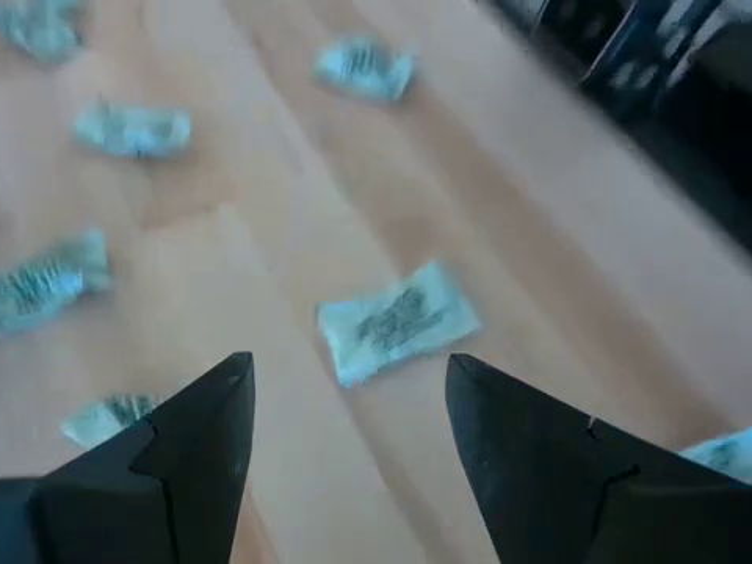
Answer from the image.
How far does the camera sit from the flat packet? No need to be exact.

Roughly 20 centimetres from the viewpoint.

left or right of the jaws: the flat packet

Right!

